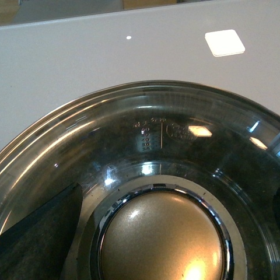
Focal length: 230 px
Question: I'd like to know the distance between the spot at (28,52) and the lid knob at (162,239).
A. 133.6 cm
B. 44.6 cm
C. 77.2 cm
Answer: B.

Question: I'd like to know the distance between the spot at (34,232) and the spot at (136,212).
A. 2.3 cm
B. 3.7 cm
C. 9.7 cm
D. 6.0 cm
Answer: B.

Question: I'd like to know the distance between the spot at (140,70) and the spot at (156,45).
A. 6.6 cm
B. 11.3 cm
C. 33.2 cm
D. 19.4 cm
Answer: A.

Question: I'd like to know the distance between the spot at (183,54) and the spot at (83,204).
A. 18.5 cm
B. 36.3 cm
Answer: B.

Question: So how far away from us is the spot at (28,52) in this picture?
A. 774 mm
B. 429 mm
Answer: B.

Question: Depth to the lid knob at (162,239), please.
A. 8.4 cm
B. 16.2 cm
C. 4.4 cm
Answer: A.

